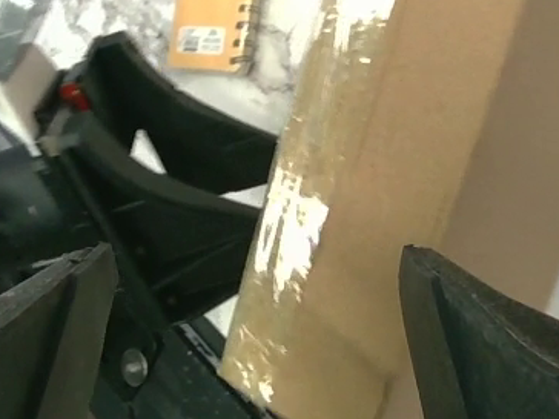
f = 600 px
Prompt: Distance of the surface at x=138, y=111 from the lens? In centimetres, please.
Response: I'd say 30.6 cm.

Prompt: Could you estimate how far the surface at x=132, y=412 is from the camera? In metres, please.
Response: About 0.509 m.

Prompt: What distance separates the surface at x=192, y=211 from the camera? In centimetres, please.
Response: It's about 23.9 cm away.

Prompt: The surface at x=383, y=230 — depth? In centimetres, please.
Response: The depth is 17.3 cm.

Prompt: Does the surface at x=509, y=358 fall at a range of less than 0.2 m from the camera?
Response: yep

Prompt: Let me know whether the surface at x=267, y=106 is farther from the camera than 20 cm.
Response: yep

